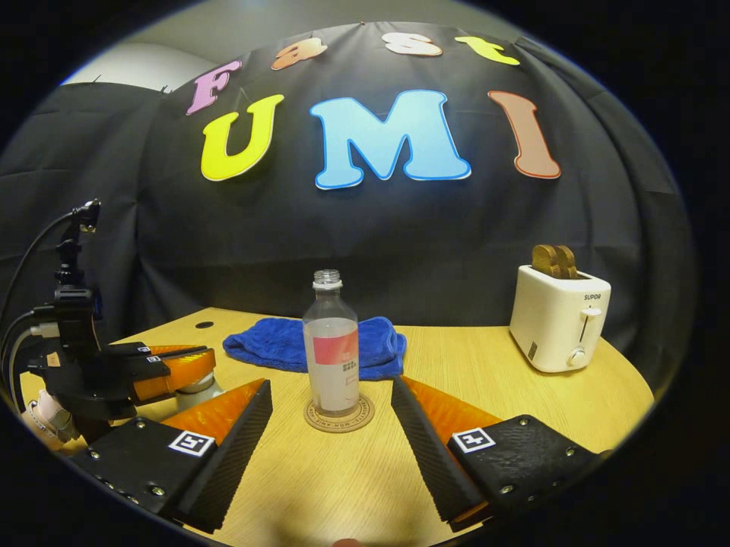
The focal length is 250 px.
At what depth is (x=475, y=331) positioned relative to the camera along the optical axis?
522 mm

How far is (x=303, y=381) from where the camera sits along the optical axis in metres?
0.346

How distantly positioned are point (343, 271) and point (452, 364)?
361 mm

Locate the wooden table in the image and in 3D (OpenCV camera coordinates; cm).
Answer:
(488,395), at (18.7, 19.4, 27.9)

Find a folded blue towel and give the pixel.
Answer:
[298,346]

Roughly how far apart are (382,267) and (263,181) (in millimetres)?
435

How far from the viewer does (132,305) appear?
0.643 meters

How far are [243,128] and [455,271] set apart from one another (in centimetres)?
80.4

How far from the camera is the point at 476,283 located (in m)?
0.538

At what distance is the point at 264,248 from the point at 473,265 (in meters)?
0.557

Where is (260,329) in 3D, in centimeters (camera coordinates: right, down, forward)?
(-23.1, 14.3, 49.8)

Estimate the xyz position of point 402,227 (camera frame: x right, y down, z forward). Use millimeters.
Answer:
(90, -121, 558)

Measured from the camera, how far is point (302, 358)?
37.9 centimetres

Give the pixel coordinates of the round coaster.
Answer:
[339, 415]

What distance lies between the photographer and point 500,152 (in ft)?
1.505

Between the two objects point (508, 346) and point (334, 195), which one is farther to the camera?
point (334, 195)

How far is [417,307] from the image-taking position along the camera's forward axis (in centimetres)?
58.4

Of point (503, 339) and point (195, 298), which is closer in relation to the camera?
point (503, 339)

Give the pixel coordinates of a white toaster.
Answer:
(556, 319)

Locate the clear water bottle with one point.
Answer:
(331, 357)

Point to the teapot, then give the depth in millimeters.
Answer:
(198,390), 205 millimeters

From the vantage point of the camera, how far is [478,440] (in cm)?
6.3

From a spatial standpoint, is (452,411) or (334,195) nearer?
(452,411)
